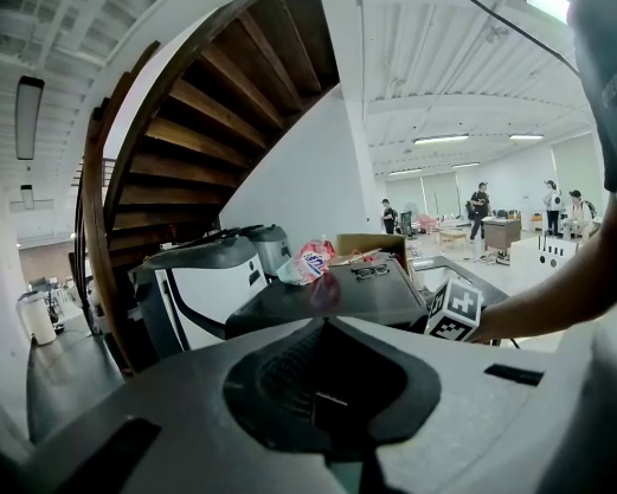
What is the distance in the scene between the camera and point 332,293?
64.4 cm

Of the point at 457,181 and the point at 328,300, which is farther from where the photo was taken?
the point at 457,181

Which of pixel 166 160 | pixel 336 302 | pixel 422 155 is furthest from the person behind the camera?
pixel 422 155

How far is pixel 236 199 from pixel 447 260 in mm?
2342

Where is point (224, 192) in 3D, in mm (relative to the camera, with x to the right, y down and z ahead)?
(-1023, -642, 2014)

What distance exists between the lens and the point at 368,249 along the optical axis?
140.1 centimetres

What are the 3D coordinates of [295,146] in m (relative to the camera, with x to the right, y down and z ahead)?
(-0.152, -1.067, 1.734)

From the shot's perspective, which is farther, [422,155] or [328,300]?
[422,155]

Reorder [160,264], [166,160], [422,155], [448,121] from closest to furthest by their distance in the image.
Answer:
[160,264], [166,160], [448,121], [422,155]

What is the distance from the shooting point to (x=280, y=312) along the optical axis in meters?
0.57

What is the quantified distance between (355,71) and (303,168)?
1071 millimetres

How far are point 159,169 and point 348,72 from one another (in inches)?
68.91

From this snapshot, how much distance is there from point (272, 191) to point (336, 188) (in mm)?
700

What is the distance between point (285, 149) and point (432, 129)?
328.6cm

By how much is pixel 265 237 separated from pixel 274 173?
2.636 feet

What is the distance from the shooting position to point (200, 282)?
73.4 centimetres

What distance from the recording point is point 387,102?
1.89 metres

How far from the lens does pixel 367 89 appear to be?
1432mm

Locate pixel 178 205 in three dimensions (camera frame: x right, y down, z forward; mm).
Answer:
(-1373, -409, 1645)

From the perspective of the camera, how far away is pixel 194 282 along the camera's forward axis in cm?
73.0

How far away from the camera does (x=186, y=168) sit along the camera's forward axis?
4.227 ft

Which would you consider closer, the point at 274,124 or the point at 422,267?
the point at 422,267

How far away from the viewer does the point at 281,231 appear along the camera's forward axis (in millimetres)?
1663
